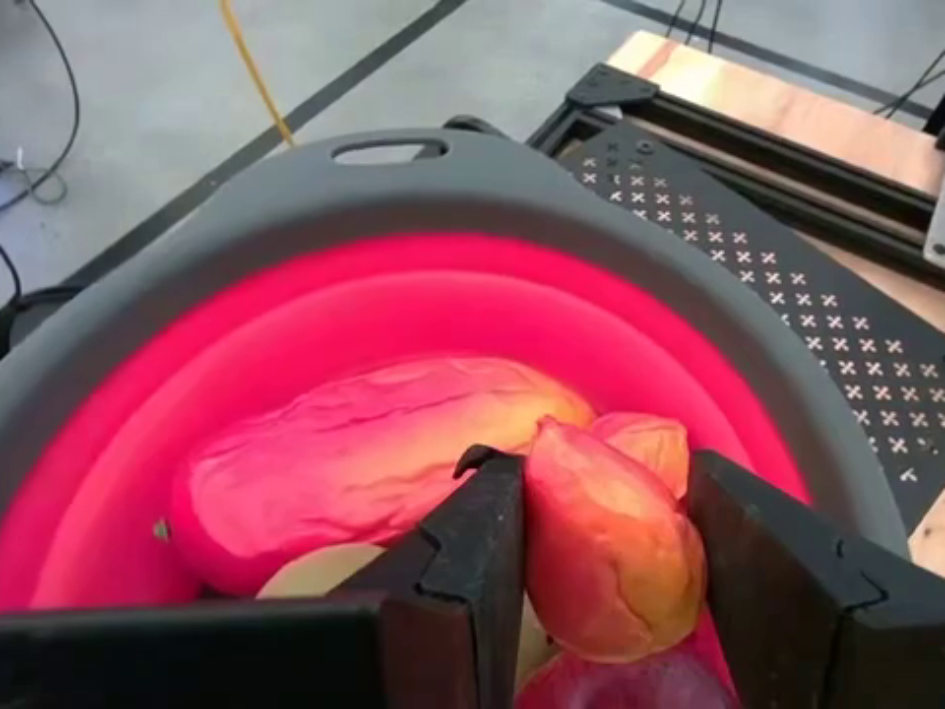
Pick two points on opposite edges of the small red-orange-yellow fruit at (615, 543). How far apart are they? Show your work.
True span ≈ 2.9 cm
Opposite edges: (615, 450), (615, 660)
Span in pixels = 660 - 450 = 210 px
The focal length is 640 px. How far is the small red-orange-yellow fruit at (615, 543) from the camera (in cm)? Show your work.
Distance = focal length · true span / span in pixels = 640 · 2.9 / 210 = 8.8 cm
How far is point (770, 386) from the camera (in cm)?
15.8
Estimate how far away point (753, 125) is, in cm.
55.2
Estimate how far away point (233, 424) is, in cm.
16.5
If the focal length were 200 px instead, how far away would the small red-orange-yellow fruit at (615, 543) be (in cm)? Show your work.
Distance = focal length · true span / span in pixels = 200 · 2.9 / 210 = 2.8 cm
